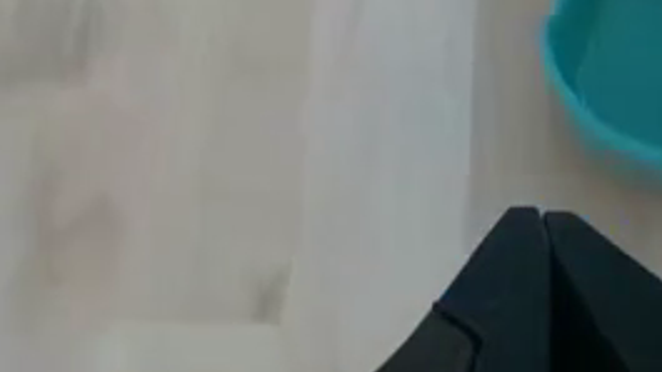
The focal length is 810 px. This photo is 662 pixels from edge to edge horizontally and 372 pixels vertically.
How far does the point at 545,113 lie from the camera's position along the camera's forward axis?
0.694 feet

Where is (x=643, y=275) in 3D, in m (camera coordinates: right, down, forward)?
(0.032, 0.010, 0.081)

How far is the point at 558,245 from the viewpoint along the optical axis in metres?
0.091

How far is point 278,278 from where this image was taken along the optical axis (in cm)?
21.8

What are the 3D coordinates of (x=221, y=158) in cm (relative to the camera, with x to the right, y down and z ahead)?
(-2.8, -0.8, 22.7)

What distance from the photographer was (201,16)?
0.777ft

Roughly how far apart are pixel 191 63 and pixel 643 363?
0.189m

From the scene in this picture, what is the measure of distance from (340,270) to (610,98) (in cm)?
8.5

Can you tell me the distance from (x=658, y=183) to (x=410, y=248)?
6.7 cm

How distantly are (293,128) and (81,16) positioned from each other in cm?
7.2

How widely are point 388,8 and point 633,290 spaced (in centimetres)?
16.1

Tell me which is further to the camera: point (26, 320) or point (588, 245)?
point (26, 320)

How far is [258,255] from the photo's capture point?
22.0cm

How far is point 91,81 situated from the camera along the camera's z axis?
24.0cm

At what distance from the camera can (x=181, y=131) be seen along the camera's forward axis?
0.231m

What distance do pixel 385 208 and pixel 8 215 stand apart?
102 mm

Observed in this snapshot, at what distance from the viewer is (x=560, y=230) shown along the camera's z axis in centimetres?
9.7

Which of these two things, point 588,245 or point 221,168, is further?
point 221,168

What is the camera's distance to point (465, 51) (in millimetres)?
219

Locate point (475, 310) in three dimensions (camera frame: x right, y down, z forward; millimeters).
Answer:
(14, 12, 76)
